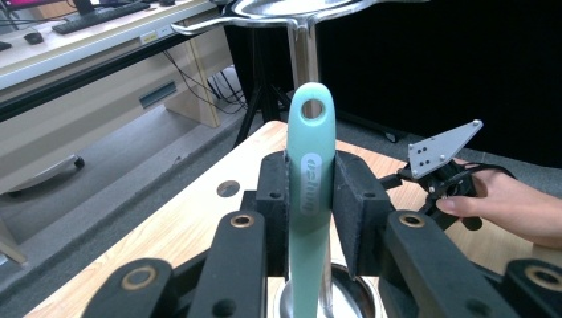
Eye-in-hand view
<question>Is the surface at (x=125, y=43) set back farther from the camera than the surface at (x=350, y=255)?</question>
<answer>Yes.</answer>
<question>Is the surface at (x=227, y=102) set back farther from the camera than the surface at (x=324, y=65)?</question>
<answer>Yes.</answer>
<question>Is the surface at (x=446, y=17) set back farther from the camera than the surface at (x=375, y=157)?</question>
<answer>Yes.</answer>
